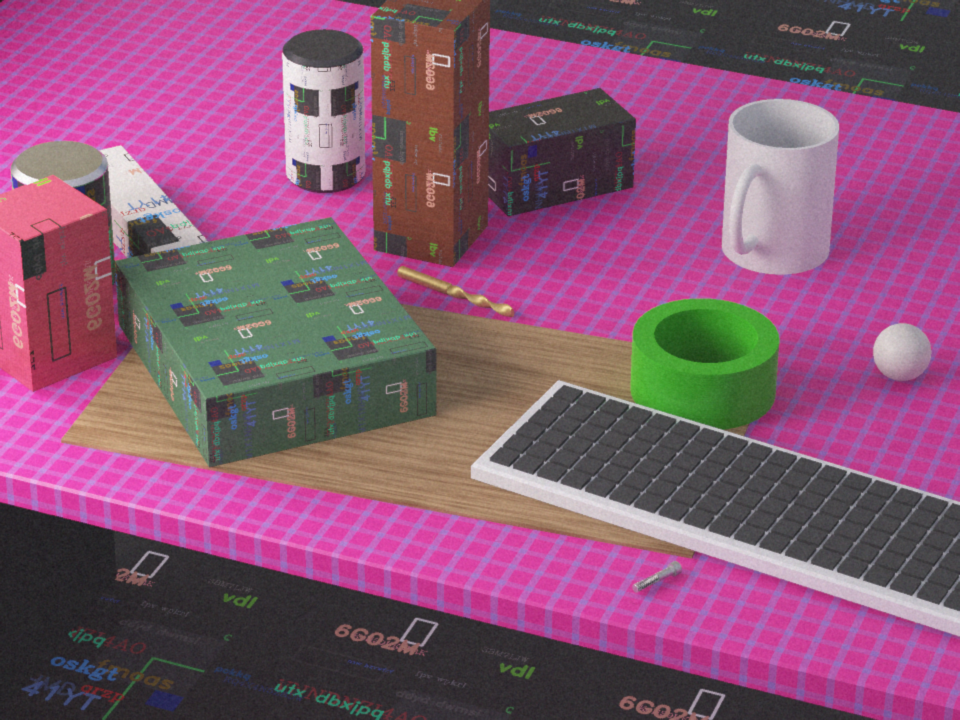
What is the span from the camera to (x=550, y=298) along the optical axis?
2.309 meters

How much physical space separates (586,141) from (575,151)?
1.2 centimetres

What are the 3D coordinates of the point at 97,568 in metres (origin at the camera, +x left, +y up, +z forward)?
(0.416, -0.227, 3.217)

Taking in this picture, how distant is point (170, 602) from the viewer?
127.19 inches

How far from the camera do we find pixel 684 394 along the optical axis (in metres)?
2.133

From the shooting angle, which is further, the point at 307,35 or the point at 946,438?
the point at 307,35

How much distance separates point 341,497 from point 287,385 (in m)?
0.089

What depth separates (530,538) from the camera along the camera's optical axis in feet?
6.676

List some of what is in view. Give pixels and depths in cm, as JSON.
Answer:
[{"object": "box", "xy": [275, 340], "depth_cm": 213.7}]

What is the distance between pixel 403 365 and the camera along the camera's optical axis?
212.5 cm

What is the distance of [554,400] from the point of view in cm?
214.8

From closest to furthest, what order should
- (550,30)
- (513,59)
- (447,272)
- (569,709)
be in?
(447,272), (513,59), (569,709), (550,30)

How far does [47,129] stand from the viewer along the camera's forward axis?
2.545 metres

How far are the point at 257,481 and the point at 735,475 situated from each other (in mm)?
337

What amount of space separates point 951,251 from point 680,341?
0.293 meters

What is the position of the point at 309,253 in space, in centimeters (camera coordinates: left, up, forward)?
(12.9, 8.1, 224.4)

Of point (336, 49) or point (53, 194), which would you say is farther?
point (336, 49)

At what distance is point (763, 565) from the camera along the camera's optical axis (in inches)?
78.42
